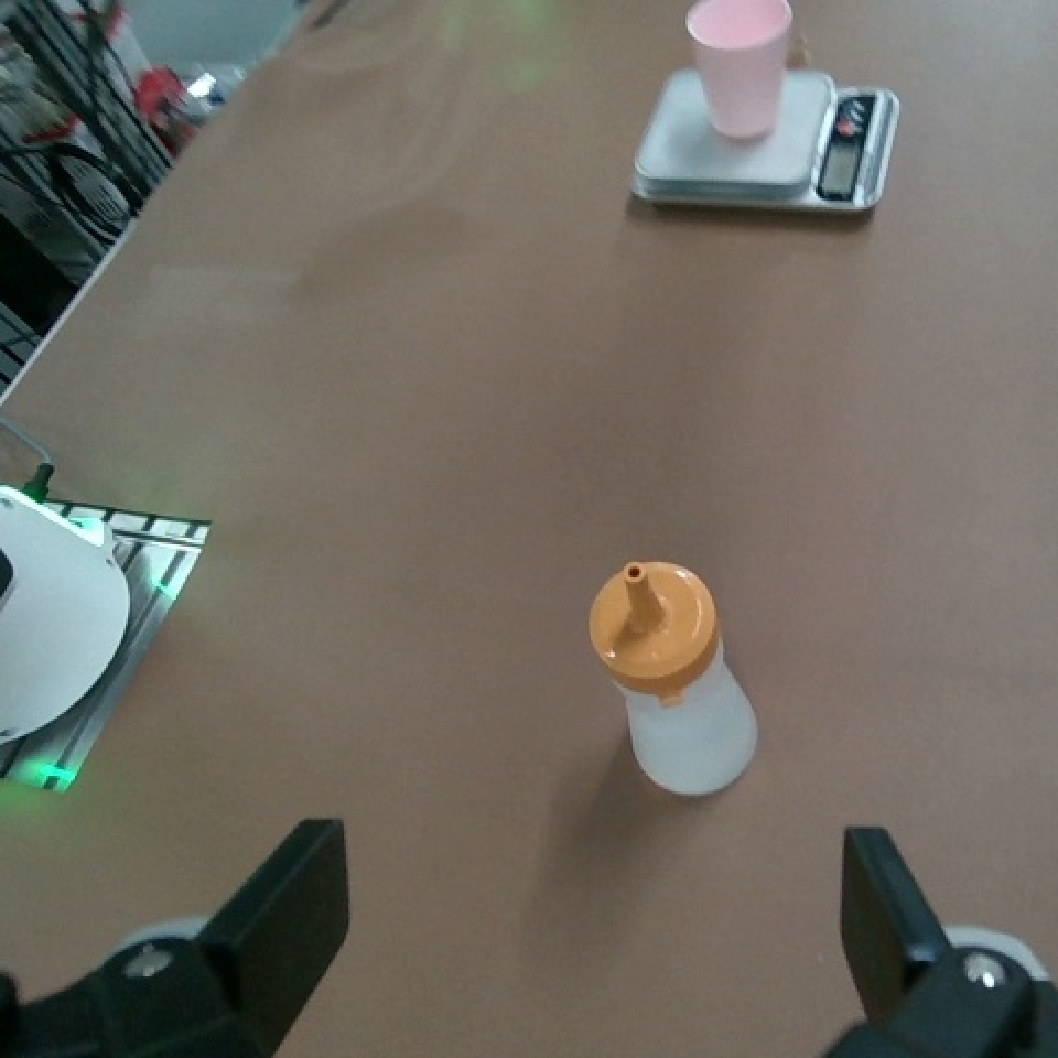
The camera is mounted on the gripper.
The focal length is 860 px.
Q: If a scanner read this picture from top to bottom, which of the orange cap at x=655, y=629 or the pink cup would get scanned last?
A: The orange cap.
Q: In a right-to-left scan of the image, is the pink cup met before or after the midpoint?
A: Before.
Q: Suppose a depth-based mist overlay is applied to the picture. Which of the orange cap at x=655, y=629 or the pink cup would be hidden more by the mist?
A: The pink cup.
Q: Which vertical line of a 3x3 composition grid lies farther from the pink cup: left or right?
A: Left.
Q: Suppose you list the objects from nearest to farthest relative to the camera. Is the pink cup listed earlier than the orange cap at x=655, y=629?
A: No.
